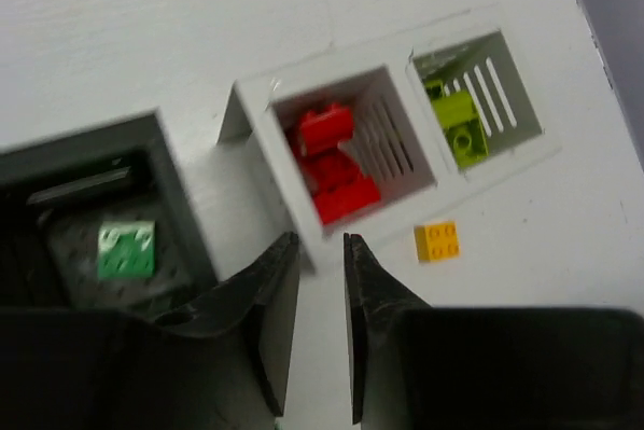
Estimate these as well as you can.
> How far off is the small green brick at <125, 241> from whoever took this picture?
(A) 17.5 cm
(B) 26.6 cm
(B)
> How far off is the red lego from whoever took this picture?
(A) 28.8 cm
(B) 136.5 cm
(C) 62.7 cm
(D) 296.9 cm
(A)
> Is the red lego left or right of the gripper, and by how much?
0.6 cm right.
